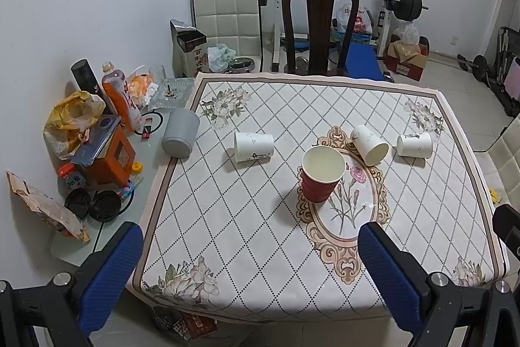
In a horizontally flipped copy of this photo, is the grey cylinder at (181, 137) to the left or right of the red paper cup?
right
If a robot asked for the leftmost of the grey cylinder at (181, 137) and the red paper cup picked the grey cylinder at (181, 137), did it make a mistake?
no
